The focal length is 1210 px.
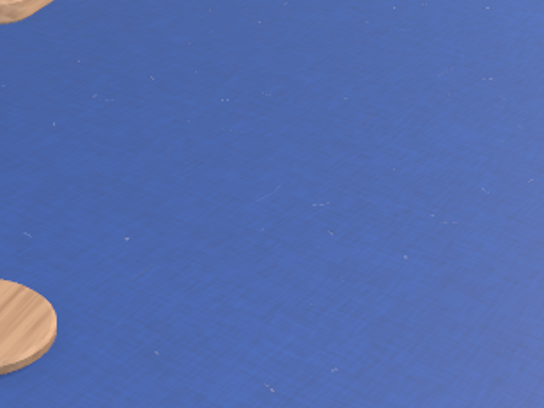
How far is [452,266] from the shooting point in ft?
2.003

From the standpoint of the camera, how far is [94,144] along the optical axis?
0.692m

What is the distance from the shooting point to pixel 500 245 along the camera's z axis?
0.634m

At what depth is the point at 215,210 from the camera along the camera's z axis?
63.8cm

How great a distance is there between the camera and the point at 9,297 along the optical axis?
0.534 metres

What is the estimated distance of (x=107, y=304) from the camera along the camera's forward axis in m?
0.551

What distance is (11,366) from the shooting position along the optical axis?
0.496 meters
